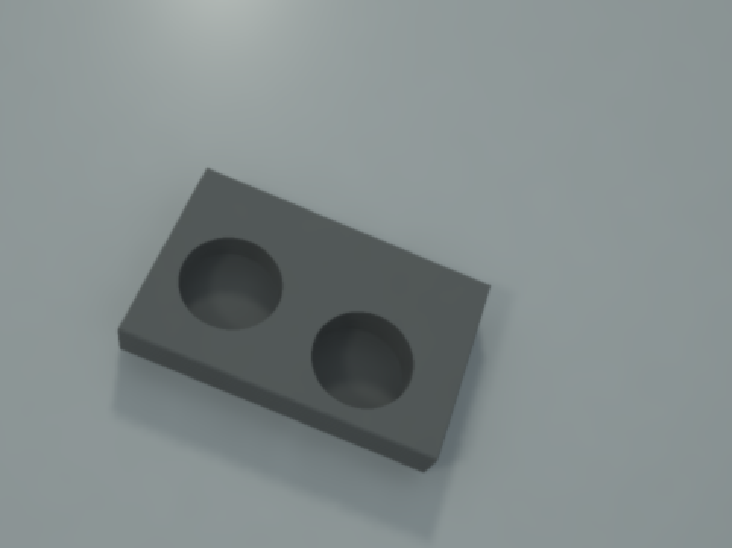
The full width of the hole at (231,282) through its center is 3.2 centimetres.
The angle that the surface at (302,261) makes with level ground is 0 deg.
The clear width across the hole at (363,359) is 3.2 centimetres.
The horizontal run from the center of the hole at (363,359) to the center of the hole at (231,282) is 4.6 centimetres.
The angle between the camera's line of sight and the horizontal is 59 deg.
